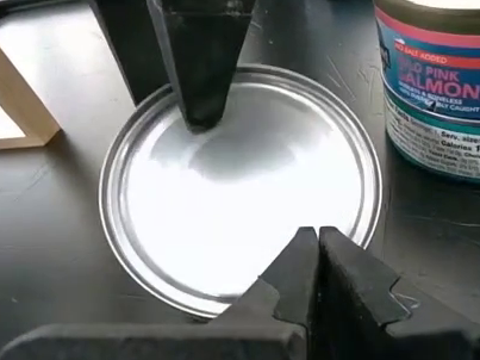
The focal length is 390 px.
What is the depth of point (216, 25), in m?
0.110
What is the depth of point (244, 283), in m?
0.105
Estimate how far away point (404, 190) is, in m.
0.154
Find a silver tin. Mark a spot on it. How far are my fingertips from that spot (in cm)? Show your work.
Where the fingertips would meet: pixel (319, 245), depth ≈ 11.0 cm
Silver tin: pixel (212, 193), depth ≈ 11.8 cm
Ahead = object depth - fingertip depth = 11.8 - 11.0 = 0.8 cm
Right of the fingertips ≈ -3.2 cm
Down from the fingertips ≈ -1.4 cm
Distance = sqrt(ahead^2 + right^2 + down^2) = sqrt(0.8^2 + (-3.2)^2 + (-1.4)^2) = 3.6 cm
